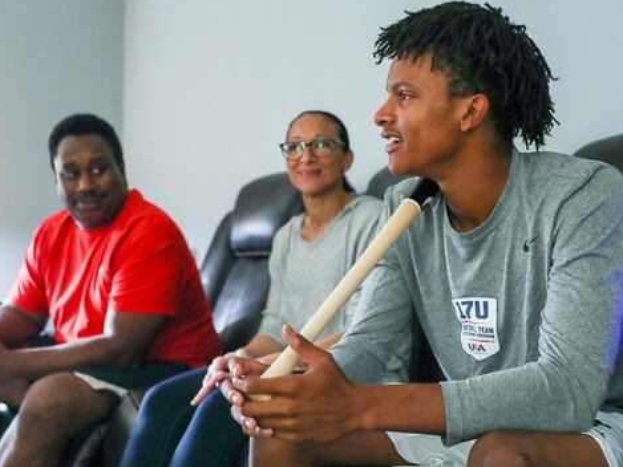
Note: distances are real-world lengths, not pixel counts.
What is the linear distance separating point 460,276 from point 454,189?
14 centimetres

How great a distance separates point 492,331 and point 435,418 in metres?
0.27

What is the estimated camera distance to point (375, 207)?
7.21 feet

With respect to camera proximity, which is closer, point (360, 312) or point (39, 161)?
point (360, 312)

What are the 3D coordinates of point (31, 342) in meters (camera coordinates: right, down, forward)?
(-0.79, 0.31, 2.51)

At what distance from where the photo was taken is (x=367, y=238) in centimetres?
216

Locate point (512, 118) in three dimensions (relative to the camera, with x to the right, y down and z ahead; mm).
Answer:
(320, -183, 1435)

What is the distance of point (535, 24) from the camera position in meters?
2.25

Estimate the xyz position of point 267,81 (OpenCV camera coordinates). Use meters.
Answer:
(-0.16, -0.55, 3.22)

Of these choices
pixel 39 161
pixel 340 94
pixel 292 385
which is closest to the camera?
pixel 292 385

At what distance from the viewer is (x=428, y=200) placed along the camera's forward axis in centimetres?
150

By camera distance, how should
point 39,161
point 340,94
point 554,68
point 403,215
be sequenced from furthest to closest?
point 39,161 > point 340,94 > point 554,68 > point 403,215

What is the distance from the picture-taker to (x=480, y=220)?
1.42m

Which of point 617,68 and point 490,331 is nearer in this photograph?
point 490,331

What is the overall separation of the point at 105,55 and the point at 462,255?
2981mm

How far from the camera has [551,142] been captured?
2.24 meters

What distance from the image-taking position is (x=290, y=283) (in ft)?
7.63

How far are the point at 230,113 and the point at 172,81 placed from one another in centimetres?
51

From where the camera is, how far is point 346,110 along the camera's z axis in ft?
9.28

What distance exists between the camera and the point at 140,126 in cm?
404

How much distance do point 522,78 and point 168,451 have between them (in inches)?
39.6

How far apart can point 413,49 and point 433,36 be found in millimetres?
37

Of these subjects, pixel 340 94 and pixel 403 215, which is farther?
pixel 340 94
